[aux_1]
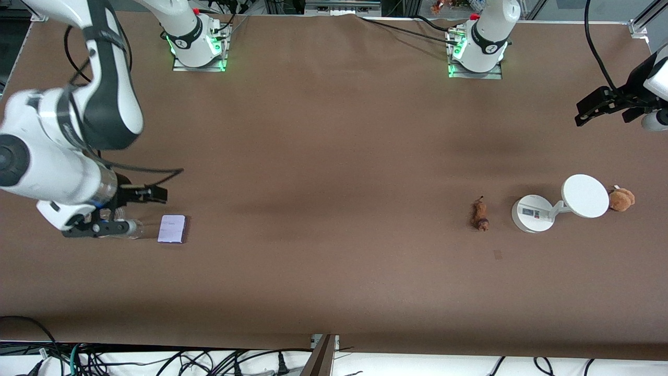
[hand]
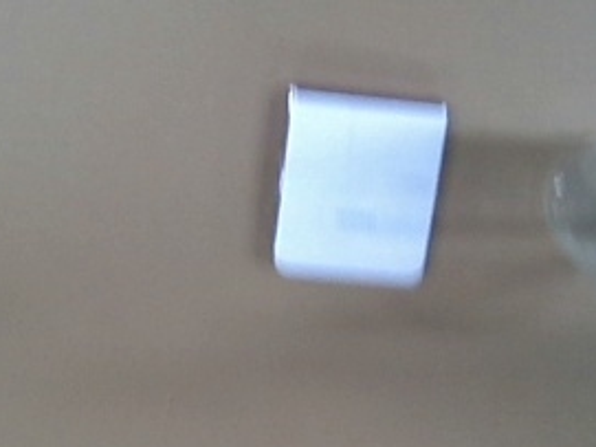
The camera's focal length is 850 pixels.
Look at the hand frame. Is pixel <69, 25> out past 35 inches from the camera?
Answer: nope
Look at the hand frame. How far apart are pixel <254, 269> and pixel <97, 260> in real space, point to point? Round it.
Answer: 3 inches
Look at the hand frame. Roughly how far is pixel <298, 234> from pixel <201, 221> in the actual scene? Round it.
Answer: 2 inches
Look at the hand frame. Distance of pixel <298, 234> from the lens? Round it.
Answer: 16 inches
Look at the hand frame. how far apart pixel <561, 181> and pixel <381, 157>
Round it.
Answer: 4 inches
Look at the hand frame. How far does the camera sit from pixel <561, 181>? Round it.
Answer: 17 inches
